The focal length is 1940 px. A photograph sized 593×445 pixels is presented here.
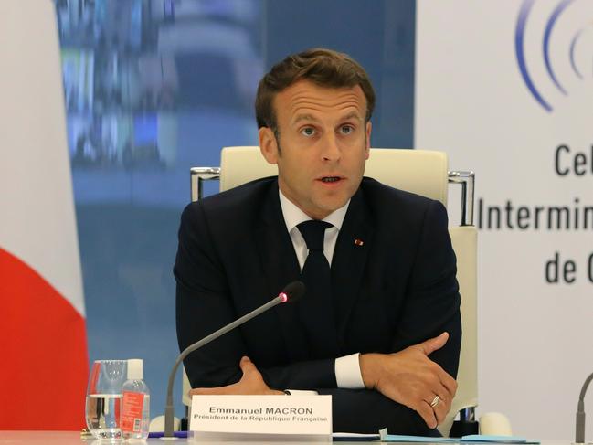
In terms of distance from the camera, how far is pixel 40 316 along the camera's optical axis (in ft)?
27.4

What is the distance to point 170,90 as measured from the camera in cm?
933

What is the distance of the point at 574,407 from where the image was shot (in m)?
8.69

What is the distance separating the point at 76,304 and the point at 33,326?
0.39 m

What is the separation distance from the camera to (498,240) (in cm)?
874

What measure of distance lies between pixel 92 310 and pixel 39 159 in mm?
1180

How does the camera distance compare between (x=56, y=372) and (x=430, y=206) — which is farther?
(x=56, y=372)

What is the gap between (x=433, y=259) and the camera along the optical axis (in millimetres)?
6004

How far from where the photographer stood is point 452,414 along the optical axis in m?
6.34

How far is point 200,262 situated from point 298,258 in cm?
31

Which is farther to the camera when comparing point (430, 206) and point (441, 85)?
point (441, 85)

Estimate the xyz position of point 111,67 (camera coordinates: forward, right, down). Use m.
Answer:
(9.31, -0.89, -0.75)

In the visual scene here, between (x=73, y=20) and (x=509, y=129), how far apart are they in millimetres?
2179

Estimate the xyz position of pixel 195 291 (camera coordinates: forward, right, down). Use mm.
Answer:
(6008, -311, 215)

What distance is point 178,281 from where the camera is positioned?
6.13 meters

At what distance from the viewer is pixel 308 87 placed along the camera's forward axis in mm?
5898

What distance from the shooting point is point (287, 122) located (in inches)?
234

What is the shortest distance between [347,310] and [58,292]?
283 centimetres

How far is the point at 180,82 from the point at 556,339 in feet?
7.20

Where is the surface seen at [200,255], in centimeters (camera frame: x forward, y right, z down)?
(609, -30, 10)
